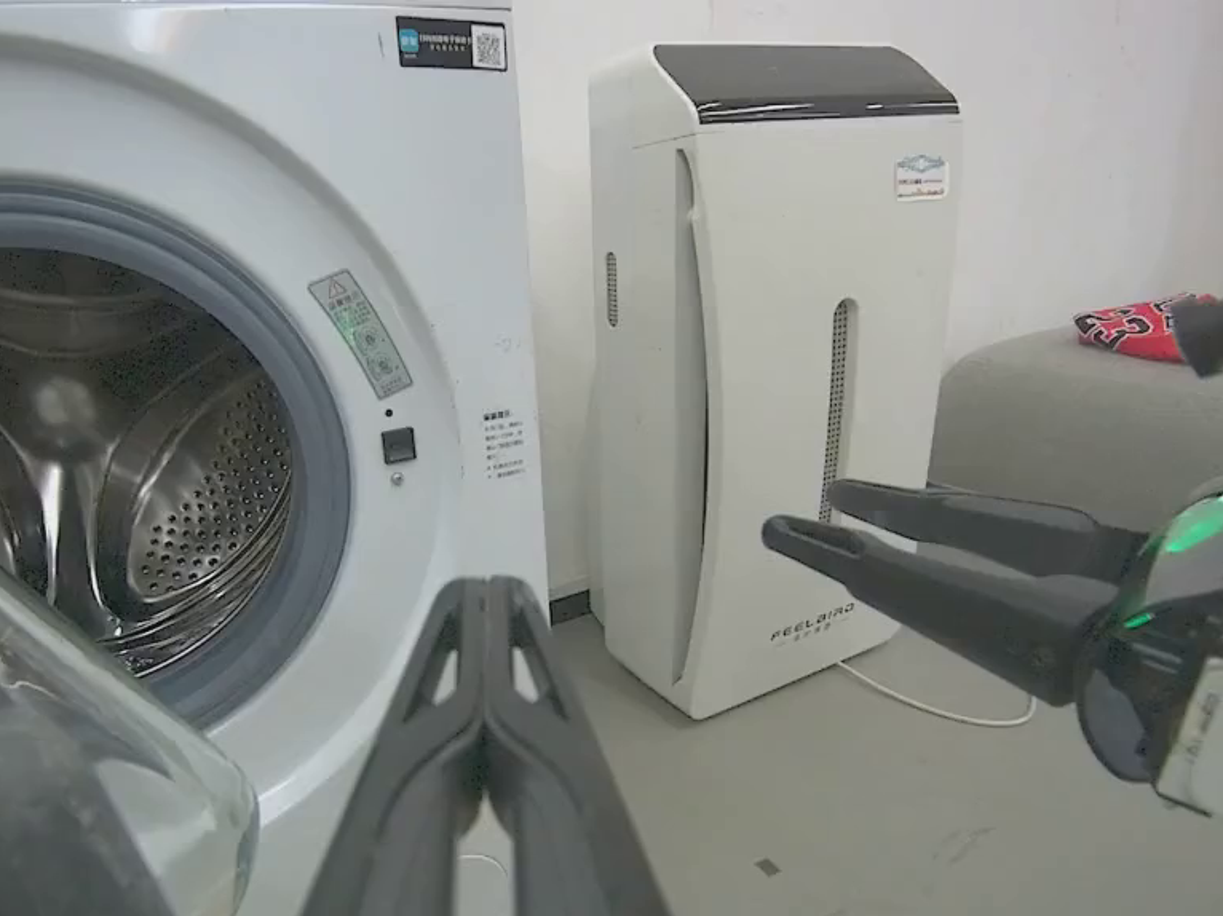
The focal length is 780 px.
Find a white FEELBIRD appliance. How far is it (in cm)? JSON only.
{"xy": [779, 350], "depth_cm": 79.9}
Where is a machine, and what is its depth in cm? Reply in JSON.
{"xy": [446, 238], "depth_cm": 45.8}
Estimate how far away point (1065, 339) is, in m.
1.280
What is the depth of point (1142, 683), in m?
0.190
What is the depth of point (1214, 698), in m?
0.166
